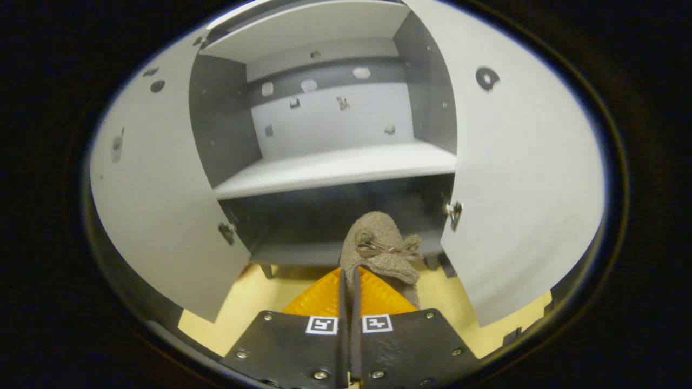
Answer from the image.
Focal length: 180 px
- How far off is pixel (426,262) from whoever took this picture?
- roughly 407 mm
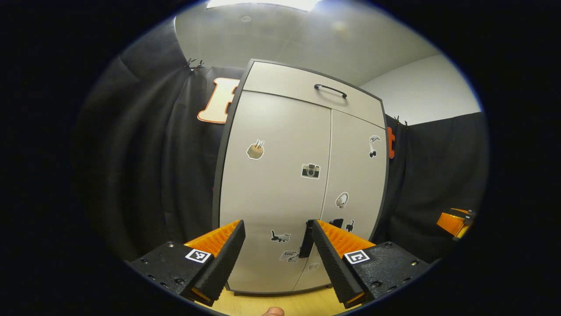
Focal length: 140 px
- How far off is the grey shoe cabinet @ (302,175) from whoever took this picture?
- roughly 357 mm
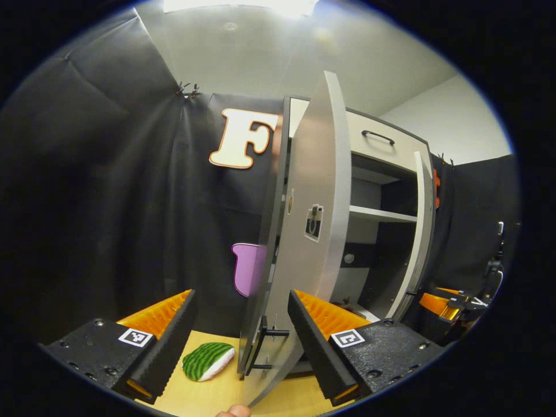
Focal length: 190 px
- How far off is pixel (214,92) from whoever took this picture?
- roughly 791 mm
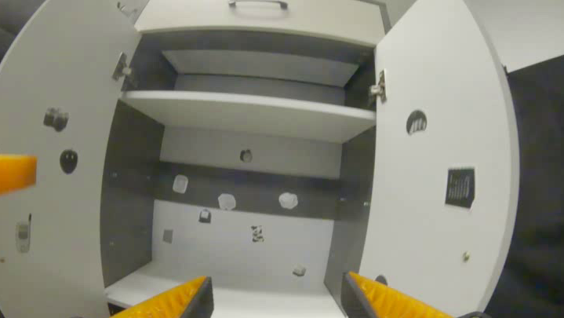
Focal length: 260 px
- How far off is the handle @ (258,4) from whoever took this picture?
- roughly 433 mm
